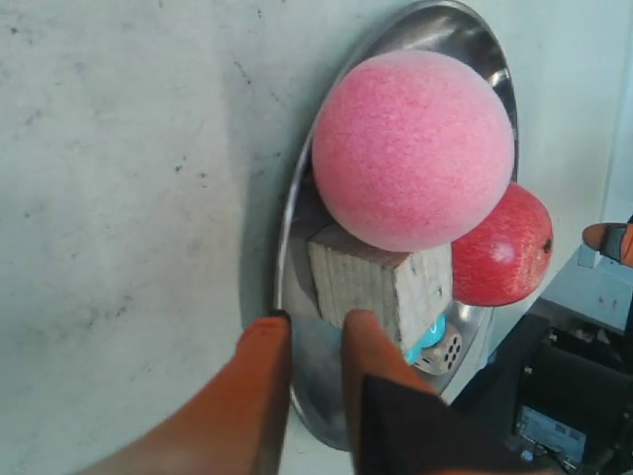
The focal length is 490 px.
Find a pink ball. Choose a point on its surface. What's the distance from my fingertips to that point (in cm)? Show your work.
Where the fingertips would meet: pixel (321, 345), depth: about 12.0 cm
Pink ball: pixel (413, 141), depth: about 15.9 cm
Ahead = object depth - fingertip depth = 15.9 - 12.0 = 3.9 cm
Right of the fingertips: about 3.1 cm
Down from the fingertips: about -5.6 cm
Distance = sqrt(ahead^2 + right^2 + down^2) = sqrt(3.9^2 + 3.1^2 + (-5.6)^2) = 7.5 cm
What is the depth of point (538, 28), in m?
0.416
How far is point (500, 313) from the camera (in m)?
0.491
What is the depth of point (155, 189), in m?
0.163
